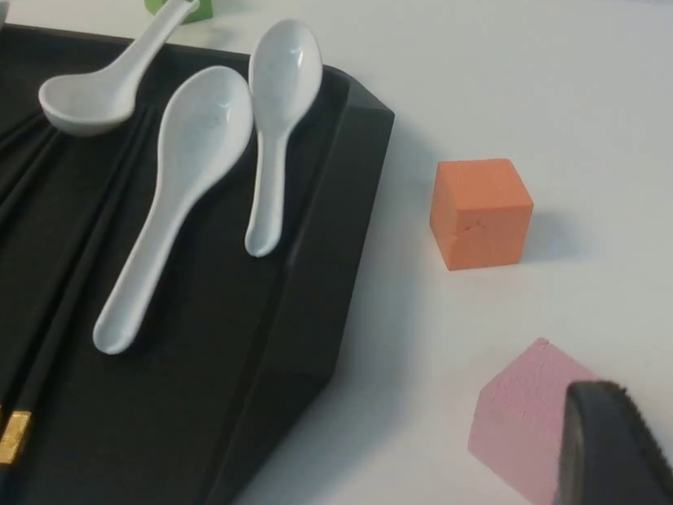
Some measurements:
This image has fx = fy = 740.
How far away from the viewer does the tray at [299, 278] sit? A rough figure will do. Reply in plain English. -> Maybe 30 cm.
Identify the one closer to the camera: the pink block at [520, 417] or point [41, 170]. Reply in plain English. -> That would be the pink block at [520, 417].
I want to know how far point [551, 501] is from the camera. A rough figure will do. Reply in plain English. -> Depth: 24 cm.
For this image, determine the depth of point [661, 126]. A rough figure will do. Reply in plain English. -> 43 cm.
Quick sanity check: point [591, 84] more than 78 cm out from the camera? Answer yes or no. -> No
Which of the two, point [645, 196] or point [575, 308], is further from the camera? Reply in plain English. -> Point [645, 196] is farther.
